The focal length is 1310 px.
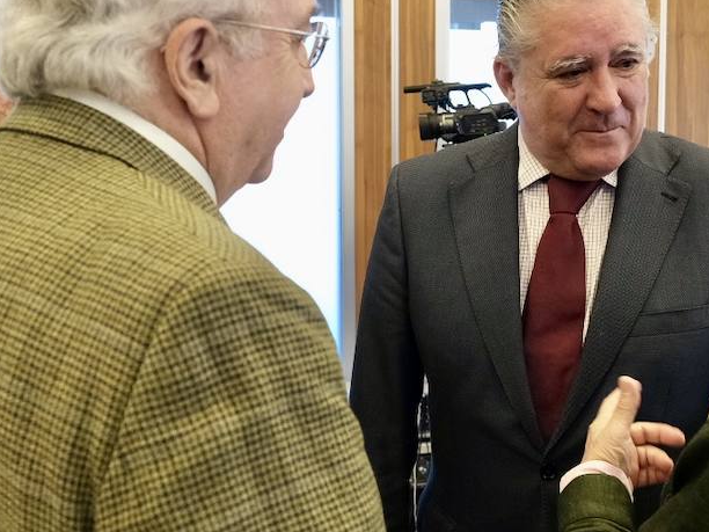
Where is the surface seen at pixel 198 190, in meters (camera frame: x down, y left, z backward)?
(-0.06, 0.12, -1.05)

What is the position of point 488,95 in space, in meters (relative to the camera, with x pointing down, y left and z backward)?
(-0.58, -0.45, -4.44)

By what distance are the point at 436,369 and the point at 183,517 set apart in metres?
1.24

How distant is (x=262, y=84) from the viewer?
1106mm

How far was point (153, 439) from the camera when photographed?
85 cm

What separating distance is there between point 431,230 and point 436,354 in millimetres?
212

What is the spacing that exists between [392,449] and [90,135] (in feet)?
3.91

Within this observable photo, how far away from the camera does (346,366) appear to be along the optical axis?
5064mm

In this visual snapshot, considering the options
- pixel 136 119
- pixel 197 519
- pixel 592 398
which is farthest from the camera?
pixel 592 398

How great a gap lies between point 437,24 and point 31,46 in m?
3.94

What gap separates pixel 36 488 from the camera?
886 millimetres

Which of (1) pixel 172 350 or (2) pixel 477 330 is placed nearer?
(1) pixel 172 350

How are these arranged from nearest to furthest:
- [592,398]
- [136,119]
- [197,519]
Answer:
[197,519] < [136,119] < [592,398]

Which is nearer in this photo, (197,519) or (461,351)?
(197,519)

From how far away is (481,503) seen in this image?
80.0 inches

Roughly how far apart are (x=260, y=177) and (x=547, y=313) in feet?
3.08

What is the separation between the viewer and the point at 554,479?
1.97 metres

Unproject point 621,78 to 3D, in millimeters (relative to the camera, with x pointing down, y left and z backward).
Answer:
(-300, -427, -2077)

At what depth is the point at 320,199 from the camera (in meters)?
4.91

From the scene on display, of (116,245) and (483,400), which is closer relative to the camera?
(116,245)

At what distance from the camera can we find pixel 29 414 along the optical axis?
90 centimetres

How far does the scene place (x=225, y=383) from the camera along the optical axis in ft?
2.83

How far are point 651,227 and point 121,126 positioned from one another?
1.20m
